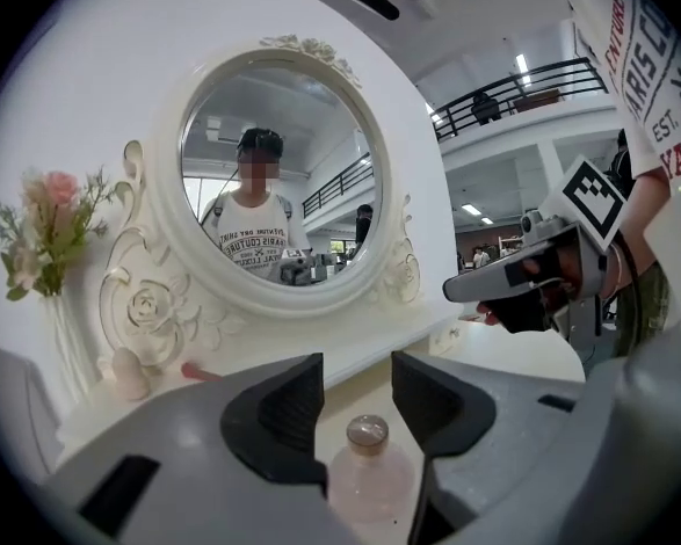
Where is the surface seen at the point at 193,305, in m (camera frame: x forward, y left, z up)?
(0.203, 0.202, -0.046)

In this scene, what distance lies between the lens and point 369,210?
448 mm

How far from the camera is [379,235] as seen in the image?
41.5cm

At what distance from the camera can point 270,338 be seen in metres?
0.26

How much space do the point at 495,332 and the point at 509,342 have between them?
73 mm

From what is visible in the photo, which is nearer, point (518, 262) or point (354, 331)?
point (518, 262)

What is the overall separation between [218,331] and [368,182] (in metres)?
0.48

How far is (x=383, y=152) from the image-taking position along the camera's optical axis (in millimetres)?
430

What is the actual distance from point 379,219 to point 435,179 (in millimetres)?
503

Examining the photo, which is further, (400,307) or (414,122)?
(414,122)

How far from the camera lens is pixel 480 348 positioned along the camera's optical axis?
341 mm

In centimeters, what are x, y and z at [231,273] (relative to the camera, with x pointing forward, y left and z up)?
(22.6, 15.2, -0.1)

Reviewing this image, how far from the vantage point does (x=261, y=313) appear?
0.819 ft

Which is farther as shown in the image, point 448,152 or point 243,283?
point 448,152

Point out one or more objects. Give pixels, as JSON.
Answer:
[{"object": "bottle", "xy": [367, 478]}, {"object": "oval mirror", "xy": [282, 183]}]

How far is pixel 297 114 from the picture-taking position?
1.083ft

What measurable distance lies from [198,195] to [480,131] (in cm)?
334.3

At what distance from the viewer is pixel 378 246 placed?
0.40 metres
